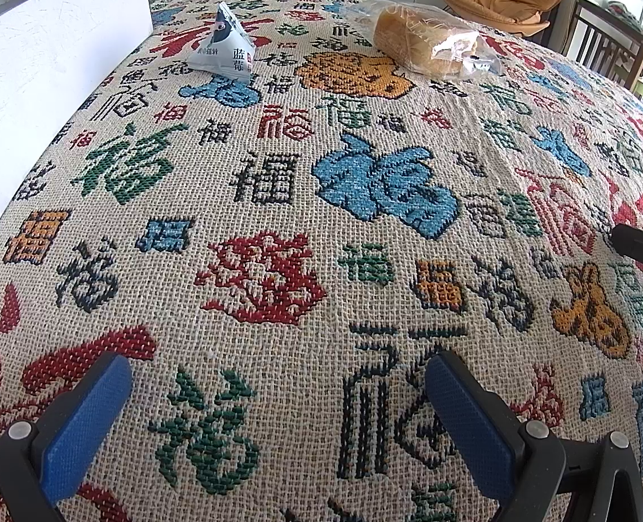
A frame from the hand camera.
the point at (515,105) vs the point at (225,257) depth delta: 11.5 cm
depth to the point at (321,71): 23.7 cm
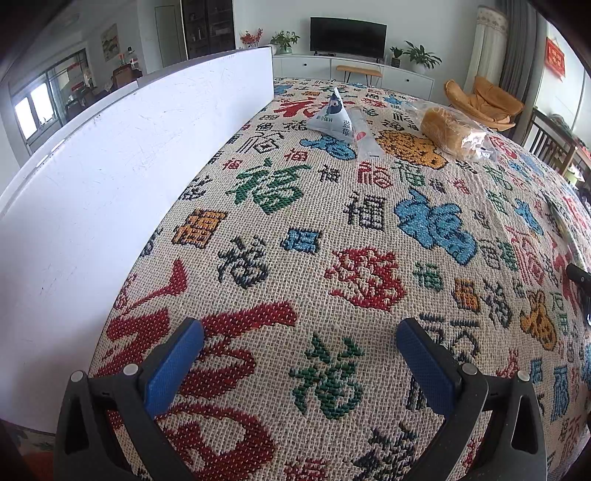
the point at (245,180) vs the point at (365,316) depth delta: 6.7 cm
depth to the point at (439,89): 165.4 cm
